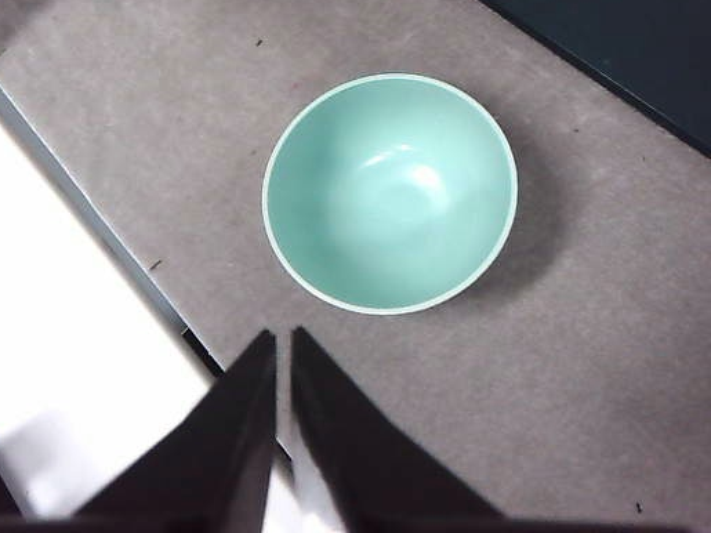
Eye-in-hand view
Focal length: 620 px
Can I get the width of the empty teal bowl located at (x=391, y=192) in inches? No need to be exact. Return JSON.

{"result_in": 5}

